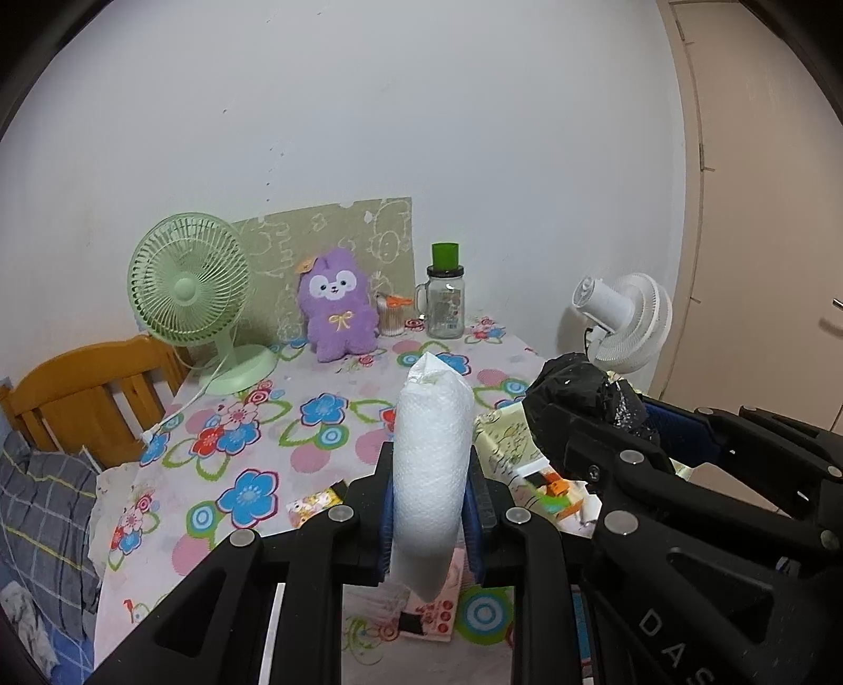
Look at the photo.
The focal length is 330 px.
1. Which has more distance from the camera: the green lid at (445,256) or the green desk fan at (195,295)?
the green lid
2. Test: the purple plush toy at (337,306) width greater than 7 centimeters? Return a boolean.
true
